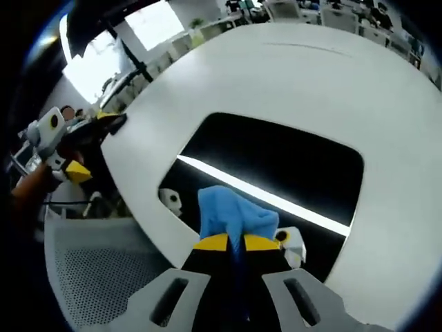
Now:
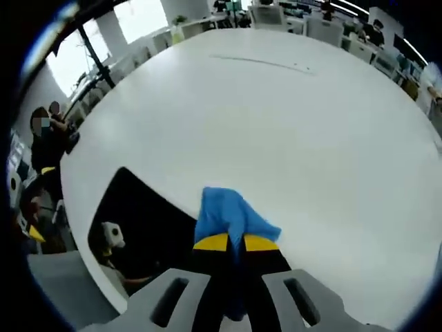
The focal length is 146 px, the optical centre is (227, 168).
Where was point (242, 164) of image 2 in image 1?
[325, 102]
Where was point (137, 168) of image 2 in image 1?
[231, 111]
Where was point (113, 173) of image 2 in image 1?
[198, 121]
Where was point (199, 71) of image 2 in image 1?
[254, 52]
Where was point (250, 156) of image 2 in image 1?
[327, 97]
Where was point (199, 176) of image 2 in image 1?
[297, 108]
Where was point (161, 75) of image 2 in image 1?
[216, 57]
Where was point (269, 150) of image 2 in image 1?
[337, 95]
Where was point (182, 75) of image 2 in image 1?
[239, 55]
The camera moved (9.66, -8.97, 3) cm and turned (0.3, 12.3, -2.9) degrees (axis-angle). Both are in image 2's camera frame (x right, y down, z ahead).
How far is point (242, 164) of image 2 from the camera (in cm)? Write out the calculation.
Same point in image 1: (325, 102)
Lens distortion: too large to triangulate
Depth ≈ 16.9 cm
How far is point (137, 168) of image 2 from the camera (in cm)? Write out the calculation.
Same point in image 1: (231, 111)
Lens distortion: too large to triangulate
Depth ≈ 18.6 cm
